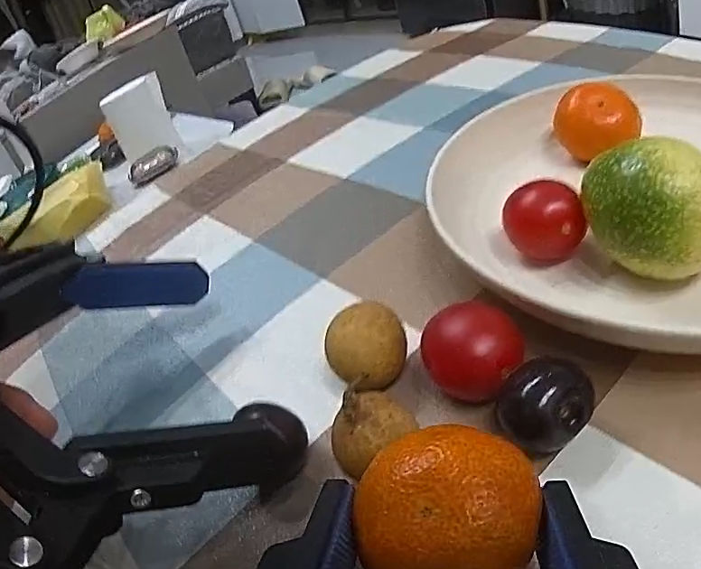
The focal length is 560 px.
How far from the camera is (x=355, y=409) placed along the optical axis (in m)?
0.163

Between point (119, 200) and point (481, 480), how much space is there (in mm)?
770

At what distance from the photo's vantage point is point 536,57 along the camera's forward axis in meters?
0.431

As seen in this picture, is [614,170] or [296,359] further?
[296,359]

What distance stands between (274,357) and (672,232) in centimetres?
16.4

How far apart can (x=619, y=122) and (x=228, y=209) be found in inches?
9.58

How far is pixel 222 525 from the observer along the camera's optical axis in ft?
0.579

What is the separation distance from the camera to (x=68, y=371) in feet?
0.928

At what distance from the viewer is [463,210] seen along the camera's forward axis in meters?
0.249

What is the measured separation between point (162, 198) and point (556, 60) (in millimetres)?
338

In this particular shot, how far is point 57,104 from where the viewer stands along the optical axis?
1226 millimetres

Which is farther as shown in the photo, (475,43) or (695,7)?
(695,7)

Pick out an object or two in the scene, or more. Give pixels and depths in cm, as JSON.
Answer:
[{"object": "white cup", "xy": [138, 115], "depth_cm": 78.3}]

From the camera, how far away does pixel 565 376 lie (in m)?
0.151

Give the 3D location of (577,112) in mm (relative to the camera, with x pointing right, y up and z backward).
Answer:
(109, 89, -251)

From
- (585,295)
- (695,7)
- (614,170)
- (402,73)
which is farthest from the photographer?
(695,7)

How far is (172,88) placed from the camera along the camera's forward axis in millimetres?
1419

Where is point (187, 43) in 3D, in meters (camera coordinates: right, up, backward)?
(-0.589, 0.843, -1.751)
